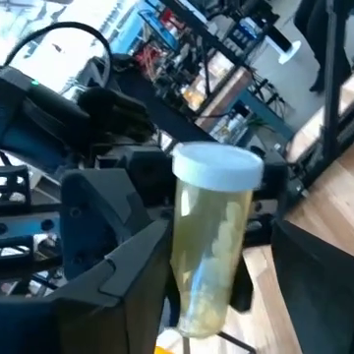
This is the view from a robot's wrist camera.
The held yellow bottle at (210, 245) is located 0.4 inches from the end effector's fingertips.
